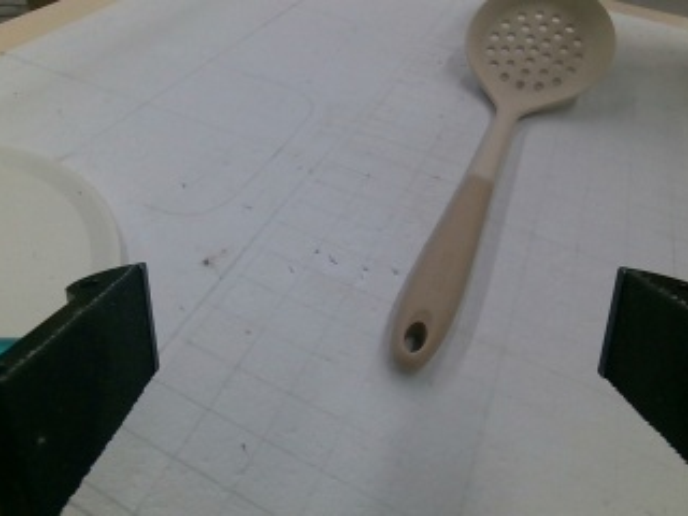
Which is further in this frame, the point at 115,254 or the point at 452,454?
the point at 115,254

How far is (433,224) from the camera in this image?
254 millimetres

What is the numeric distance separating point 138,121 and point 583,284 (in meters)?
0.275

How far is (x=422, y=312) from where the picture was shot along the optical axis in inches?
7.60

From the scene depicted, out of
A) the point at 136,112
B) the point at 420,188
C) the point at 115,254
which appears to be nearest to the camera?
the point at 115,254

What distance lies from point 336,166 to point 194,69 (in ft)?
0.494

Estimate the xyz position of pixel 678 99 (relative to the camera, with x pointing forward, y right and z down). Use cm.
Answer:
(38.6, 27.3, -12.9)

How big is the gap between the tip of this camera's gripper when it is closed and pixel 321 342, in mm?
89

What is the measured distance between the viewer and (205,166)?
26.8 cm

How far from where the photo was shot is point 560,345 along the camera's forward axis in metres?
0.208

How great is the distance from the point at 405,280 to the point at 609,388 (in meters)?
0.097

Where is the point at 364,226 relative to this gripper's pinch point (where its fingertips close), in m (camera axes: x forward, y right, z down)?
(0.134, 0.004, -0.024)

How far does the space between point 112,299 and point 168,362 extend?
12.0cm

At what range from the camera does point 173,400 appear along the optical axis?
0.565 feet

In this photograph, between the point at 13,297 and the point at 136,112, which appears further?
the point at 136,112

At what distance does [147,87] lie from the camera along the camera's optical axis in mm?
321

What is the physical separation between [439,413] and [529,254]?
108 millimetres

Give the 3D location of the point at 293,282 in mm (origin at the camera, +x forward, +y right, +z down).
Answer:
(217, -24, 11)

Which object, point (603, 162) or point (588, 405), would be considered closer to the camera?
point (588, 405)

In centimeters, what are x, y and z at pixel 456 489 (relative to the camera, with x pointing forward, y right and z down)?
(16.2, 3.9, 8.0)

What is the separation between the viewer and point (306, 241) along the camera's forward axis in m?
0.235

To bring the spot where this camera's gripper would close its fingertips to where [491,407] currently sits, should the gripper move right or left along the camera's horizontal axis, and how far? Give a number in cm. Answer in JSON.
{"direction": "right", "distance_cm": 5.1}

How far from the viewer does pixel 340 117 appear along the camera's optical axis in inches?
12.54

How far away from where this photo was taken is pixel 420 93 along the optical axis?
0.351m

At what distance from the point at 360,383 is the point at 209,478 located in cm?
6.5

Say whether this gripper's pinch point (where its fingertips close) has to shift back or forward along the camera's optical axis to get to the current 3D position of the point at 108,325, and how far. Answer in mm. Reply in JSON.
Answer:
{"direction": "back", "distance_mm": 42}

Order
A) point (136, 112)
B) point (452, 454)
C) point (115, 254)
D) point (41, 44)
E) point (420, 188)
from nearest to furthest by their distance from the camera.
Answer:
1. point (452, 454)
2. point (115, 254)
3. point (420, 188)
4. point (136, 112)
5. point (41, 44)
